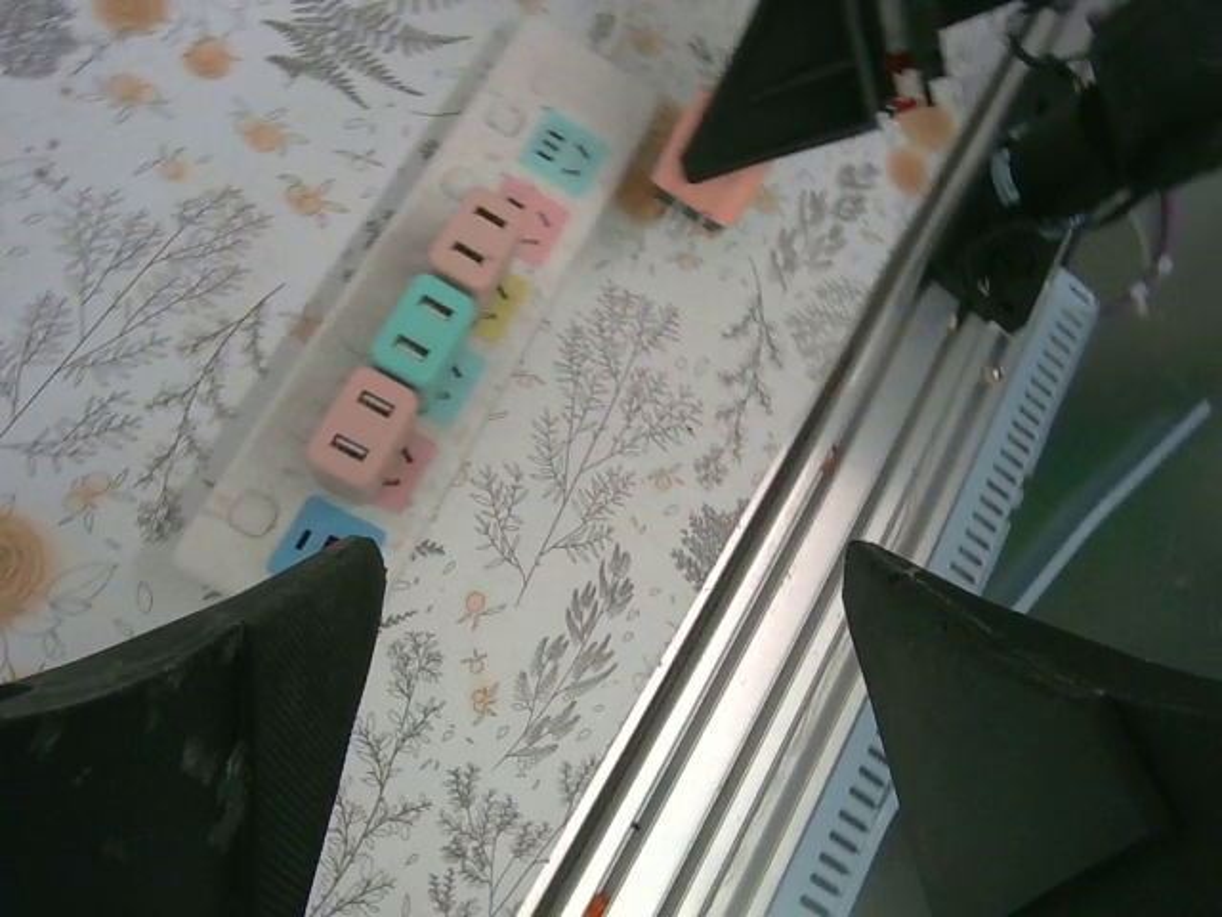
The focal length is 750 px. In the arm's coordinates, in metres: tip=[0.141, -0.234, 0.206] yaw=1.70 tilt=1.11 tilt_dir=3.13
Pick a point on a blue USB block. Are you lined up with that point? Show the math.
Blue USB block: pixel (422, 335)
Where the gripper would land, going straight down: (490, 592)
Error right in the picture ≈ -0.037 m
Error up in the picture ≈ 0.088 m
Picture right, in the arm's axes = (cos(yaw), sin(yaw)) = (cos(1.70), sin(1.70)) = (-0.129, 0.992)
Picture up, in the arm's axes = (-sin(yaw), cos(yaw)) = (-0.992, -0.129)
Move = error right * picture right + error up * picture up = -0.037 * (-0.129, 0.992) + 0.088 * (-0.992, -0.129) = (-0.083, -0.048) m
Goal = tip + move = (0.141, -0.234) + (-0.083, -0.048) = (0.058, -0.282) m
Length of the move = sqrt((-0.083)^2 + (-0.048)^2) = 0.096 m
Lined up (within 0.02 m)? 0.096 >= 0.02, so no
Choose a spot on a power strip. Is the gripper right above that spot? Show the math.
Power strip: pixel (554, 96)
Where the gripper would land, going straight down: (490, 592)
Error right in the picture ≈ 0.017 m
Error up in the picture ≈ 0.231 m
Picture right, in the arm's axes = (cos(yaw), sin(yaw)) = (cos(1.70), sin(1.70)) = (-0.129, 0.992)
Picture up, in the arm's axes = (-sin(yaw), cos(yaw)) = (-0.992, -0.129)
Move = error right * picture right + error up * picture up = 0.017 * (-0.129, 0.992) + 0.231 * (-0.992, -0.129) = (-0.231, -0.013) m
Goal = tip + move = (0.141, -0.234) + (-0.231, -0.013) = (-0.090, -0.247) m
Length of the move = sqrt((-0.231)^2 + (-0.013)^2) = 0.231 m
Lined up (within 0.02 m)? 0.231 >= 0.02, so no
